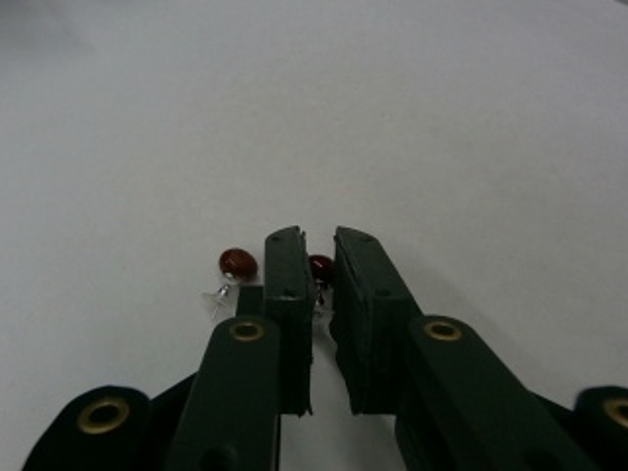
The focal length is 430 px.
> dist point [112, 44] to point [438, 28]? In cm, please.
Close to 14.8 centimeters.
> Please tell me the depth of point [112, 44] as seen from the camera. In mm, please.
195 millimeters, roughly.
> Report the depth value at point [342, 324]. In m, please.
Depth: 0.089 meters.
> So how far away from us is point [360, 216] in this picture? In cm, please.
Depth: 13.4 centimeters.
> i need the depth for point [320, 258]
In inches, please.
I'd say 3.9 inches.
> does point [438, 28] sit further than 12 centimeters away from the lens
yes
